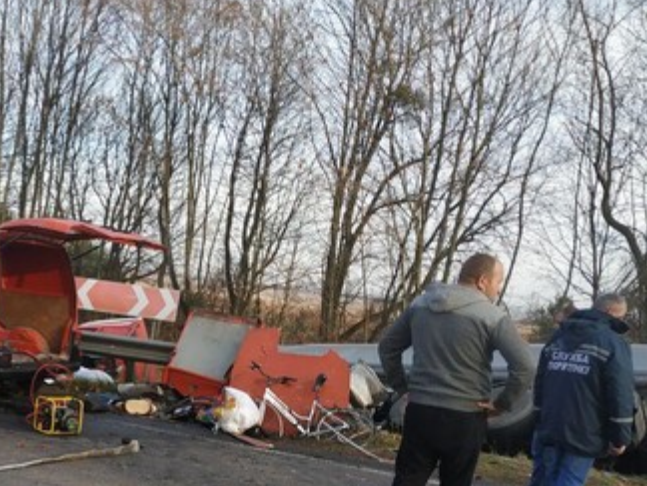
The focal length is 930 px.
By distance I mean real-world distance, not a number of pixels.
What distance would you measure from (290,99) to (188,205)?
443 centimetres

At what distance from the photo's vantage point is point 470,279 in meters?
5.03

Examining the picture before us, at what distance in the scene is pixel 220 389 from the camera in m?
10.1

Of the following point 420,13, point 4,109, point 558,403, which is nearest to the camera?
point 558,403

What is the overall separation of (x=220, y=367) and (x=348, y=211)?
46.9 feet

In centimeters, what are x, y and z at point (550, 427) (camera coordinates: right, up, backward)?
(143, -117, -606)

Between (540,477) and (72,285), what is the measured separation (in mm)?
5517

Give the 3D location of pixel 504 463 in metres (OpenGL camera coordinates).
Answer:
(1.72, -2.11, -9.12)

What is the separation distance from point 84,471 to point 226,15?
20294 mm

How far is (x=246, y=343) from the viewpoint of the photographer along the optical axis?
9985mm

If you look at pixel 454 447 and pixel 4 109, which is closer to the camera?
pixel 454 447

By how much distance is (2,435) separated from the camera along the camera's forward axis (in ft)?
25.6

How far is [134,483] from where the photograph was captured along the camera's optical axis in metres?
6.43

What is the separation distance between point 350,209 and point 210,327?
1408cm

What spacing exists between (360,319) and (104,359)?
1315 centimetres

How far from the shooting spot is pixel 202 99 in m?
26.4

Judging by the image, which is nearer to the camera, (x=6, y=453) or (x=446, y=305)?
(x=446, y=305)

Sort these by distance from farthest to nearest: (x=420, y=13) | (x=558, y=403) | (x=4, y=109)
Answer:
(x=4, y=109), (x=420, y=13), (x=558, y=403)

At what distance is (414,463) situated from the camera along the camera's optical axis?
15.9ft

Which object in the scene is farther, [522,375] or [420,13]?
[420,13]

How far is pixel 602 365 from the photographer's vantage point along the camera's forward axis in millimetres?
5907

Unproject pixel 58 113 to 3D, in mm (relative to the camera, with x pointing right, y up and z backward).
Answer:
(-8053, 3968, -27778)

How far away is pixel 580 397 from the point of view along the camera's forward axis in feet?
19.5
